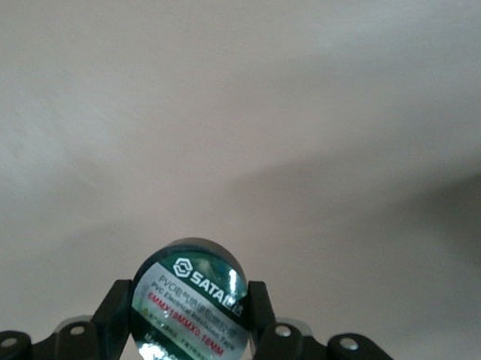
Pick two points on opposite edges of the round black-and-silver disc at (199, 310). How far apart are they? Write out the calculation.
Real span ~ 4.6 cm
Edges: (130, 316), (247, 306)
Apparent span = sqrt((247 - 130)**2 + (316 - 306)**2) = 117 px
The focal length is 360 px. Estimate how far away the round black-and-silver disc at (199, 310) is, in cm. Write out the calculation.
Distance from the camera = focal length * real span / apparent span = 360 * 4.6 / 117 = 14.2 cm
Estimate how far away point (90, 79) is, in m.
0.275
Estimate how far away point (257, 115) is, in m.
0.278
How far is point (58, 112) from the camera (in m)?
0.280
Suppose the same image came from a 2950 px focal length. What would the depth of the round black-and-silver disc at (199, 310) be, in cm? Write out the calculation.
Distance from the camera = focal length * real span / apparent span = 2950 * 4.6 / 117 = 116.0 cm
